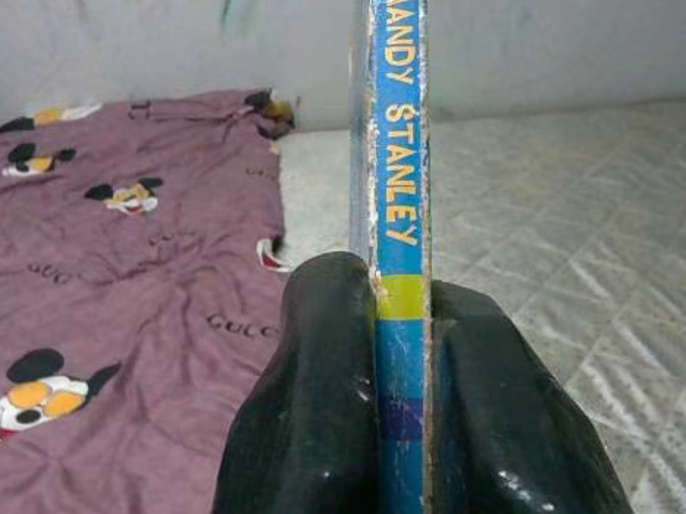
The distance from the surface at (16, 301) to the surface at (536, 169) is 85 cm.
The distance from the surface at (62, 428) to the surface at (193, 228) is 39 cm.
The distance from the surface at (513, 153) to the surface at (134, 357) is 80 cm.
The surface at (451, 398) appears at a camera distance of 7 cm.
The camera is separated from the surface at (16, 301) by 77 cm.
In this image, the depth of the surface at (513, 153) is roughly 115 cm.
